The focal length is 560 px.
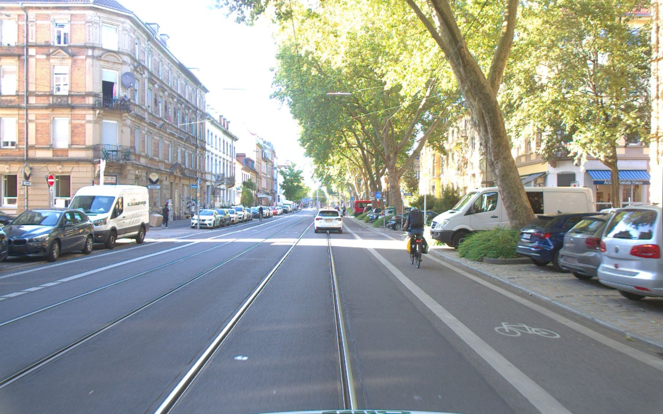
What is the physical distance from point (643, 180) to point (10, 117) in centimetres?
4551

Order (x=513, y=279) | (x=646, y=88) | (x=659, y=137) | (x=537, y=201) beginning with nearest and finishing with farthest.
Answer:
1. (x=513, y=279)
2. (x=537, y=201)
3. (x=659, y=137)
4. (x=646, y=88)

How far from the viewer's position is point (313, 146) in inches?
2393

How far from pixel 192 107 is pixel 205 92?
619 cm

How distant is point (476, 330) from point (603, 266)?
3684 millimetres

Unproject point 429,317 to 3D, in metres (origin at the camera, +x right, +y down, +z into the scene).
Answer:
(1.38, 1.63, 8.39)

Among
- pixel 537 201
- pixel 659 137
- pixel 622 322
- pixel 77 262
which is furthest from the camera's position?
pixel 659 137

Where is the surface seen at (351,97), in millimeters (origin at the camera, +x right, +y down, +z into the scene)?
(1080, -7672, 42269)

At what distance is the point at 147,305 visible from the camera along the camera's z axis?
9009 mm

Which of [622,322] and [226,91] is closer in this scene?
[622,322]

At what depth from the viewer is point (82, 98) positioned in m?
40.0

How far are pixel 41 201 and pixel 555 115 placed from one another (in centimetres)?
3467

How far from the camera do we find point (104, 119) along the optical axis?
133 ft

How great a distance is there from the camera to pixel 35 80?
39.9 metres

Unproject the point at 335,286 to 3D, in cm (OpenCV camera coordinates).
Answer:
(-3, 160, 1125)

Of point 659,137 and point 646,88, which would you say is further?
point 646,88

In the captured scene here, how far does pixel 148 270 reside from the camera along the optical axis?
45.4 ft

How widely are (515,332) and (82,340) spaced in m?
5.41

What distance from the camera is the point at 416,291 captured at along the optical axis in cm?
1082

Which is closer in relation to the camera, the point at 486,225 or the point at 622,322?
the point at 622,322

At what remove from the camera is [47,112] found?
39960 millimetres

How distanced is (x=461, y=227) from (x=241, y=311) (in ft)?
43.1

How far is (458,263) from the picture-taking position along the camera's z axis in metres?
17.1
